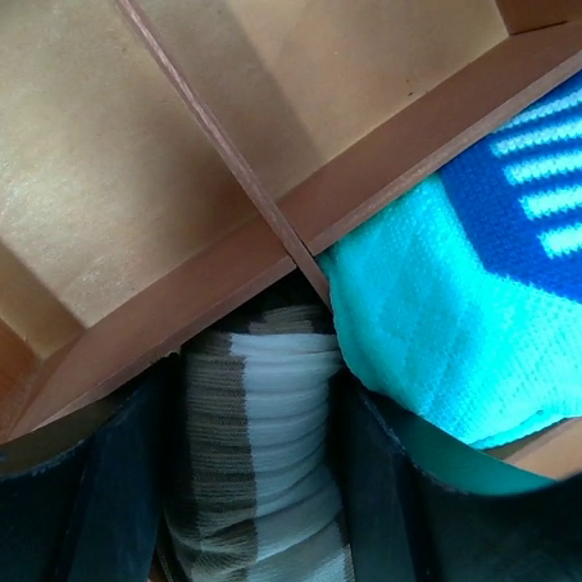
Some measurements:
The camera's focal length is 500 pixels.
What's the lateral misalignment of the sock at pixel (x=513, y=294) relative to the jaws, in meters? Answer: Right by 0.050 meters.
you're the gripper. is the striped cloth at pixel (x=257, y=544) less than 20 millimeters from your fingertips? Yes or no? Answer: No.
